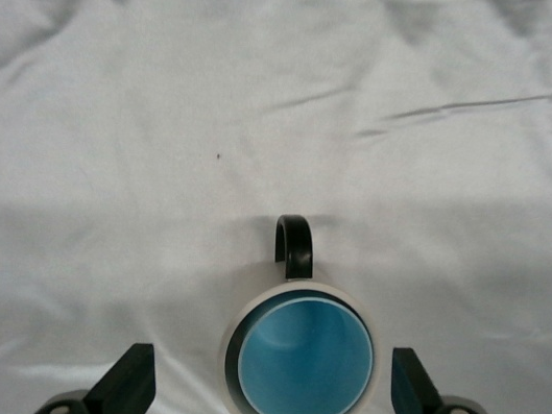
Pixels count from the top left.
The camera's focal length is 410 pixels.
Compute the displacement from the fingertips to the cloth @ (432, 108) in the end-effector frame. Give it in centimetres. Answer: Right: 11.4cm, up: 13.0cm, forward: 16.2cm.
By how much should the gripper move forward to bring its tips level with the cup? Give it in centimetres. Answer: Roughly 13.9cm.
Please check if the fingers are aligned to the cup within 3.7cm. Yes or no? Answer: No.
